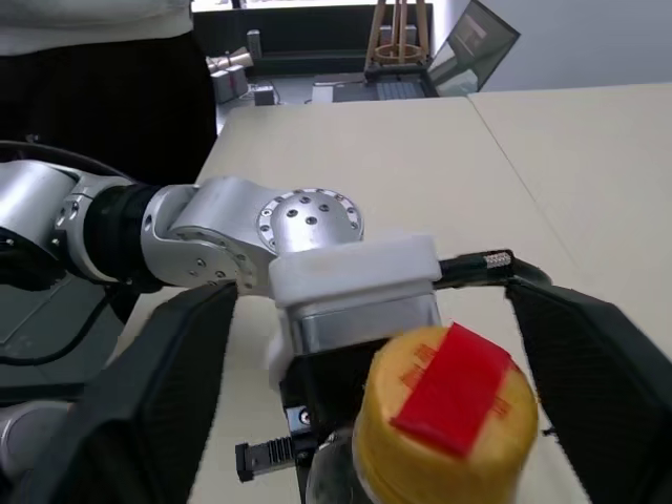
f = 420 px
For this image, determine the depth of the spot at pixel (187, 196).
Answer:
24.1 centimetres
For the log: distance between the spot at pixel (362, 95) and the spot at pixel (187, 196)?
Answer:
90.1 centimetres
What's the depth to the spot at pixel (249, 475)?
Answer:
16.1 centimetres
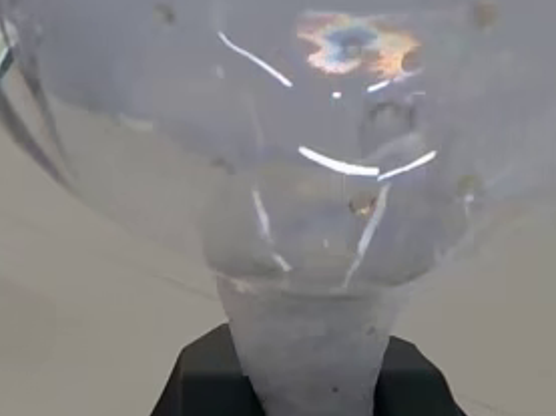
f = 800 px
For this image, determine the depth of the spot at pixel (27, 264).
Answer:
26.1 centimetres
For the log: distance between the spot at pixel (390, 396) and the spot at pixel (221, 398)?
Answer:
1.6 centimetres
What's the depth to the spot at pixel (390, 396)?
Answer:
7.3 centimetres
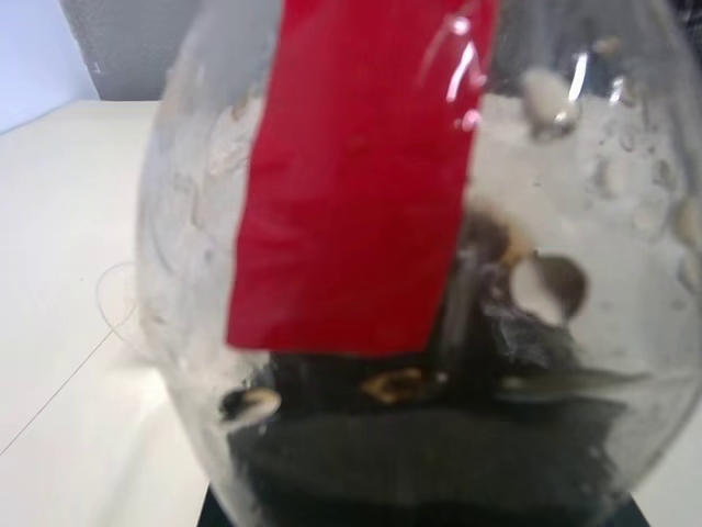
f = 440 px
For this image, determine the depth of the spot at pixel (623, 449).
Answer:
10.3 centimetres
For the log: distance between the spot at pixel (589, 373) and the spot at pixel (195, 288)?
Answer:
11.5 centimetres
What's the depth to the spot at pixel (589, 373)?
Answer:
10.7 centimetres
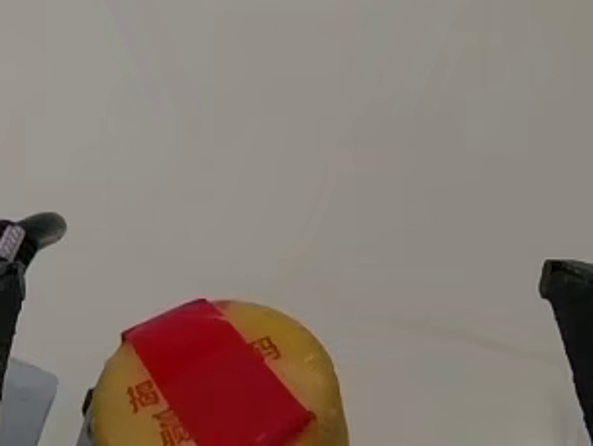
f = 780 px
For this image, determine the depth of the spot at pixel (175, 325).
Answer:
9.6 centimetres
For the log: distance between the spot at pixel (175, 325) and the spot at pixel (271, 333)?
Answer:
1.2 centimetres
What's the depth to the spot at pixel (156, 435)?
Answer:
8.5 centimetres
